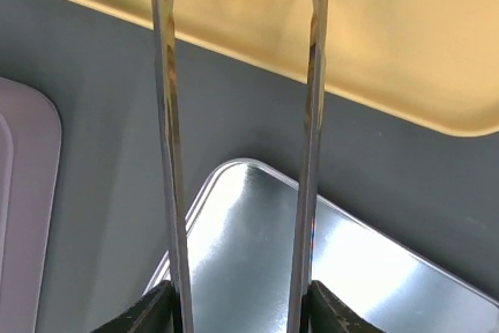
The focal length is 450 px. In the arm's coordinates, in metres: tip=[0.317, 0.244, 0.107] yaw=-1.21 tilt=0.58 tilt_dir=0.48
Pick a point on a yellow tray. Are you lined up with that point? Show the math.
Yellow tray: at (448, 44)
Going straight down, the gripper lands at: (255, 215)
Offset right in the picture ≈ 0.085 m
Offset up in the picture ≈ 0.083 m
Picture right, in the arm's axes = (cos(yaw), sin(yaw)) = (cos(-1.21), sin(-1.21)) = (0.353, -0.936)
Picture up, in the arm's axes = (-sin(yaw), cos(yaw)) = (0.936, 0.353)
Move = offset right · picture right + offset up · picture up = 0.085 · (0.353, -0.936) + 0.083 · (0.936, 0.353) = (0.108, -0.050) m
Goal = tip + move = (0.317, 0.244) + (0.108, -0.050) = (0.425, 0.194) m
Length of the move = √(0.108² + (-0.050)²) = 0.119 m
Lined up (within 0.02 m)? 0.119 ≥ 0.02, so no
